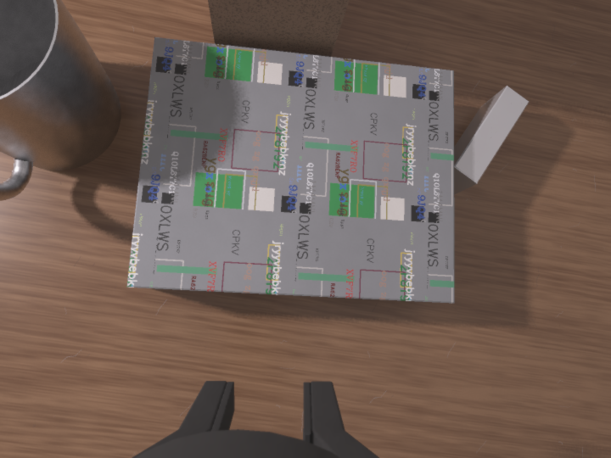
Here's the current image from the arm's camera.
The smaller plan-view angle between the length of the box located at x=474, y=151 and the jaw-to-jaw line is 55 deg.
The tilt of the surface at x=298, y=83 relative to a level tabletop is 0 deg.
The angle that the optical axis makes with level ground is 79 deg.
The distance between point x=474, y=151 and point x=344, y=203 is 0.101 m.
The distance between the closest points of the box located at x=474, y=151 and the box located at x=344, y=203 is 0.005 m.
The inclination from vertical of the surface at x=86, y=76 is 1 deg.
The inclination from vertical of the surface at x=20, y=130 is 1 deg.
